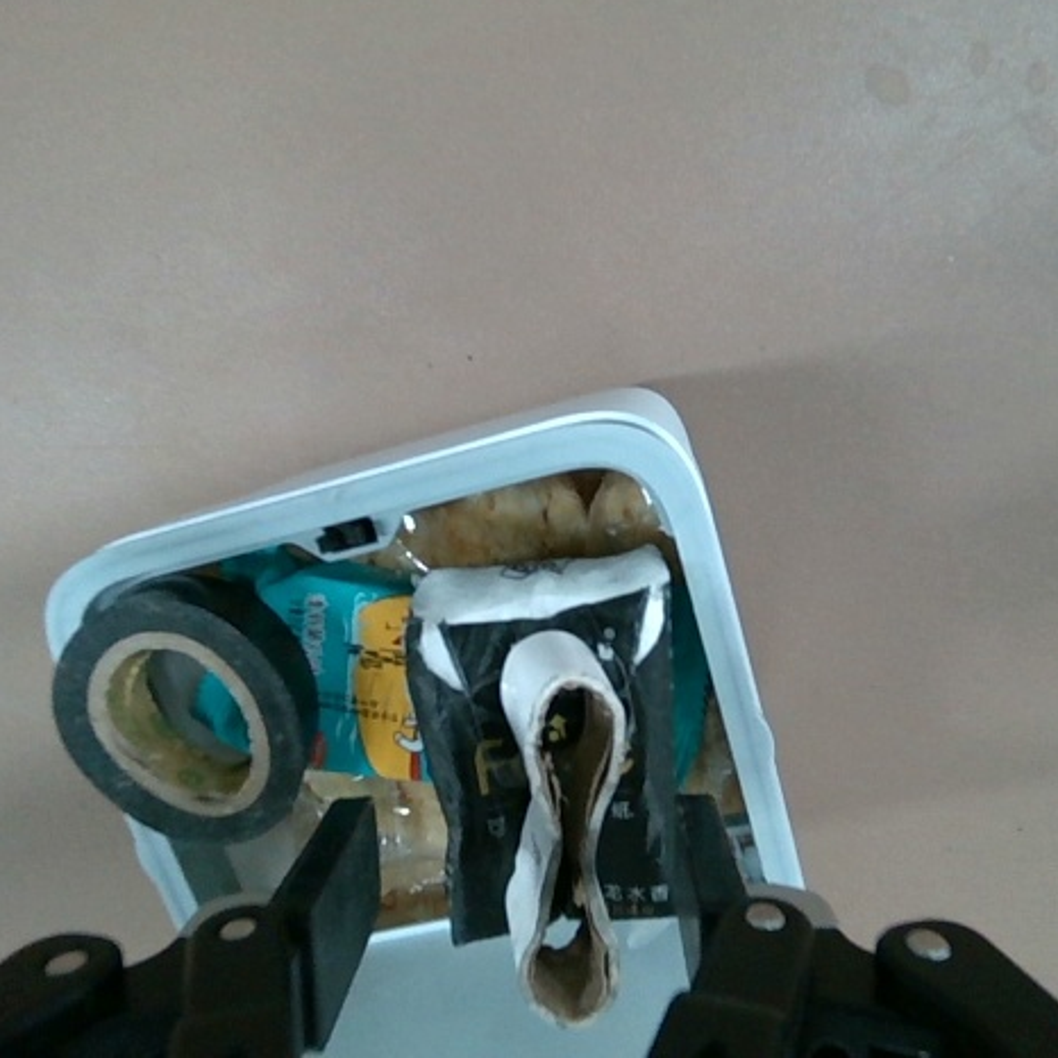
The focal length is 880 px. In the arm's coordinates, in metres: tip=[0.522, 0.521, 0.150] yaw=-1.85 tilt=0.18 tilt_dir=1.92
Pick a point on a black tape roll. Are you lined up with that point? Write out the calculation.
Black tape roll: pixel (185, 709)
Spot straight below the gripper: (524, 836)
Error right in the image: about -0.082 m
Error up in the image: about 0.010 m
Image right, in the arm's axes = (cos(yaw), sin(yaw)) = (cos(-1.85), sin(-1.85)) = (-0.276, -0.961)
Image up, in the arm's axes = (-sin(yaw), cos(yaw)) = (0.961, -0.276)
Move = error right * image right + error up * image up = -0.082 * (-0.276, -0.961) + 0.010 * (0.961, -0.276) = (0.032, 0.076) m
Target = tip + move = (0.522, 0.521) + (0.032, 0.076) = (0.554, 0.597) m
Distance to move = sqrt(0.032^2 + 0.076^2) = 0.082 m
Lined up (within 0.02 m)? 0.082 >= 0.02, so no
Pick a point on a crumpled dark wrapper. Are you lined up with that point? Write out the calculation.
Crumpled dark wrapper: pixel (471, 752)
Spot straight below the gripper: (524, 836)
Error right in the image: about -0.010 m
Error up in the image: about 0.015 m
Image right, in the arm's axes = (cos(yaw), sin(yaw)) = (cos(-1.85), sin(-1.85)) = (-0.276, -0.961)
Image up, in the arm's axes = (-sin(yaw), cos(yaw)) = (0.961, -0.276)
Move = error right * image right + error up * image up = -0.010 * (-0.276, -0.961) + 0.015 * (0.961, -0.276) = (0.017, 0.005) m
Target = tip + move = (0.522, 0.521) + (0.017, 0.005) = (0.539, 0.526) m
Distance to move = sqrt(0.017^2 + 0.005^2) = 0.018 m
Lined up (within 0.02 m)? 0.018 < 0.02, so yes
